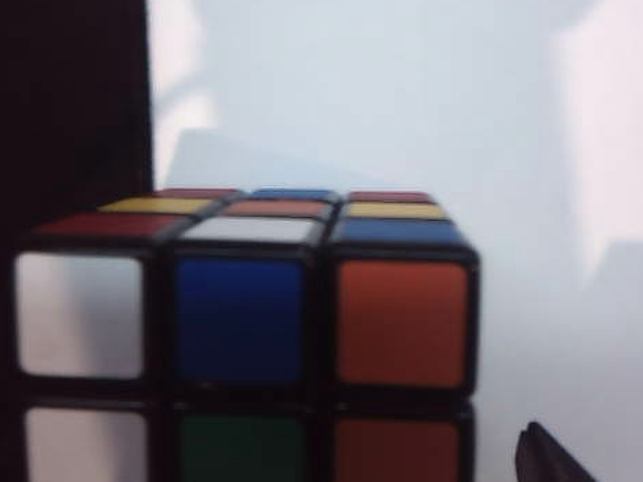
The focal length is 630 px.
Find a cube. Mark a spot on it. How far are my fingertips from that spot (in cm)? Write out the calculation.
Where the fingertips would meet: pixel (288, 445), depth ~ 9.6 cm
Cube: pixel (246, 289), depth ~ 7.4 cm
Ahead = object depth - fingertip depth = 7.4 - 9.6 = -2.2 cm
Right of the fingertips ~ -0.3 cm
Down from the fingertips ~ -2.7 cm
Distance = sqrt(ahead**2 + right**2 + down**2) = sqrt((-2.2)**2 + (-0.3)**2 + (-2.7)**2) = 3.5 cm
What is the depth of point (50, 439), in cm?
7.8
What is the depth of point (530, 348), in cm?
13.5
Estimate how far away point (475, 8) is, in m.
0.125
